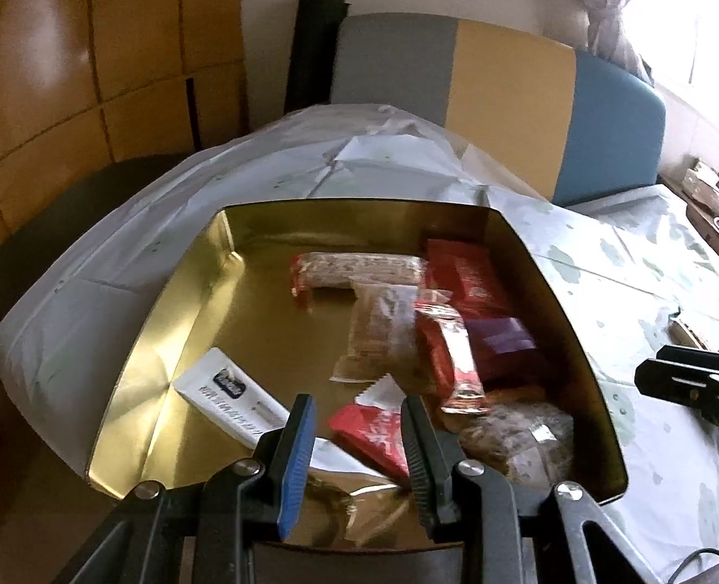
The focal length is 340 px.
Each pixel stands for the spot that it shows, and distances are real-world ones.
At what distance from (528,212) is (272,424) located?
0.43 m

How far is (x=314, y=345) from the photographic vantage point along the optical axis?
0.24 metres

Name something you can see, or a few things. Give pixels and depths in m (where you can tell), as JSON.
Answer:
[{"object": "dark chair seat", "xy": [54, 239]}, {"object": "purple box", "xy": [507, 340], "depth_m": 0.207}, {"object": "white sachet", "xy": [235, 397], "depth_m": 0.199}, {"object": "clear cookie bag", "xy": [524, 441]}, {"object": "red wrapper", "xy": [371, 433], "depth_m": 0.171}, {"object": "gold tin", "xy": [185, 288], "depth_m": 0.242}]

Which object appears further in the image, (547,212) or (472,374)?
(547,212)

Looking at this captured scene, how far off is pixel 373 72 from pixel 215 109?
655 mm

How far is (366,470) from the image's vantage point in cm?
15.6

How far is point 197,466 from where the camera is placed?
0.542ft

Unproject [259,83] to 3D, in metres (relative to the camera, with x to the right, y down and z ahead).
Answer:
(-0.437, -0.936, 1.236)

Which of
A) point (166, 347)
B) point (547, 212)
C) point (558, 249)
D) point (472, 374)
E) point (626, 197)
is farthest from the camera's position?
point (626, 197)

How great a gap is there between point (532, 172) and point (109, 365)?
1.09m

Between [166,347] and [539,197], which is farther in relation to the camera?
[539,197]

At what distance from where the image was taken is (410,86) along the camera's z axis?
2.891 feet

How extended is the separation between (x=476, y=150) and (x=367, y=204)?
2.432 feet

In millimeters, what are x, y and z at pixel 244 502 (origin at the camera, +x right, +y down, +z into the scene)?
(-26, 46, 61)

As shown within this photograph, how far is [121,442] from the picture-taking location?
0.459 ft

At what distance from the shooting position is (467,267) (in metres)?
0.29

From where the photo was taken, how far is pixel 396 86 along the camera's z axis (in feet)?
2.93

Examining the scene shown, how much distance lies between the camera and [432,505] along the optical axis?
67 mm
